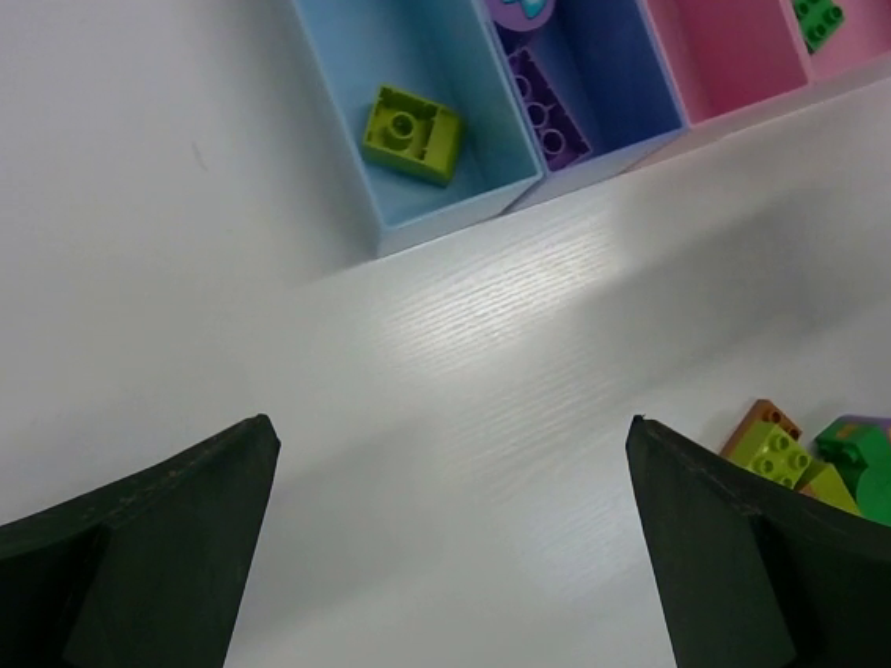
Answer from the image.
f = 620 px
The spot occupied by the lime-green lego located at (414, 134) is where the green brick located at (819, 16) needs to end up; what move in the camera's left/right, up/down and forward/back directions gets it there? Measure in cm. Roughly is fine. 23 centimetres left, 9 centimetres down, 6 centimetres back.
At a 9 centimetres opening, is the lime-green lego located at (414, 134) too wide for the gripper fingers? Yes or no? No.
